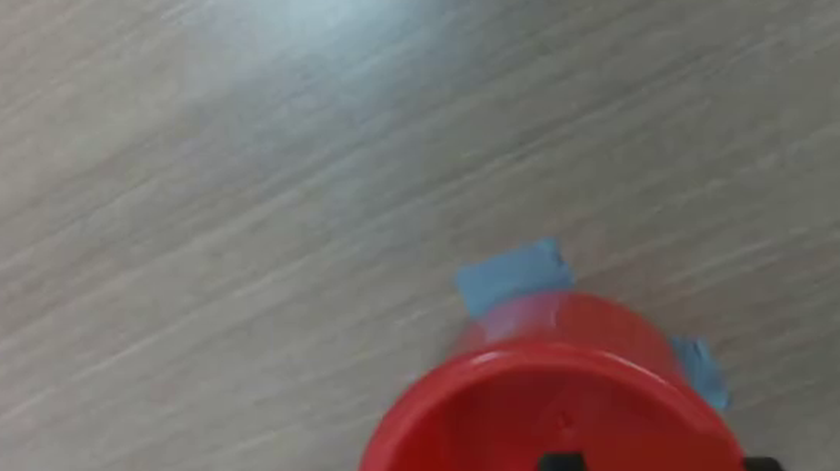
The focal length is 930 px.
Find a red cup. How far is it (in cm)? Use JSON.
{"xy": [542, 402], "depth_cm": 28.7}
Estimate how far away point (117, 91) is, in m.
0.29
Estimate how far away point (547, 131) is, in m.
0.28
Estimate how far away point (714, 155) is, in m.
0.27
